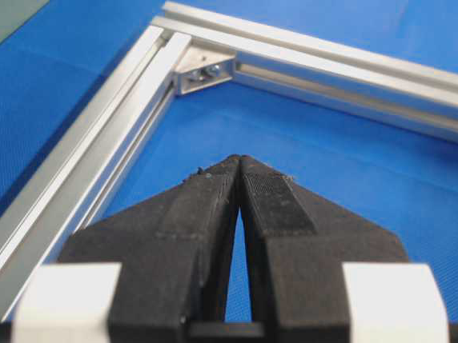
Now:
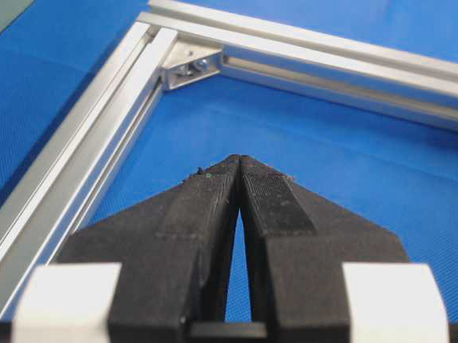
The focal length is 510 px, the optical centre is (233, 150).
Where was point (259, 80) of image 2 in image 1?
[270, 87]
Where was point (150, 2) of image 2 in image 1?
[163, 7]
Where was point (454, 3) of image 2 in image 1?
out of view
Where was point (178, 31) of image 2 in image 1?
[192, 36]
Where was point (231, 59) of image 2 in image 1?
[243, 66]
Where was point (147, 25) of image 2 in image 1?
[161, 30]
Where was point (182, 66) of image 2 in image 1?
[195, 71]
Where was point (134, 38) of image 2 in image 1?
[148, 42]
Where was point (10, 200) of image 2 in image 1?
[20, 198]
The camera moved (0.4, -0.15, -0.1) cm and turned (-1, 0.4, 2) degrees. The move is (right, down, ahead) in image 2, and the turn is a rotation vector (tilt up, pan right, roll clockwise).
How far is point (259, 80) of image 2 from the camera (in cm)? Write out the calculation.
In image 1: (270, 87)
Lens distortion: small
Corrected for the turn = (270, 87) rotated by (1, -0.4, -2) degrees = (264, 77)
Parallax in x = 264 - 259 = 5 px, too small to triangulate
Estimated depth ≈ 33.0 cm
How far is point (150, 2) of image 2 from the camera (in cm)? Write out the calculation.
In image 1: (163, 7)
Lens distortion: small
Corrected for the turn = (163, 7) rotated by (1, -0.4, -2) degrees = (154, 0)
Parallax in x = 154 - 150 = 4 px, too small to triangulate
Estimated depth ≈ 34.7 cm
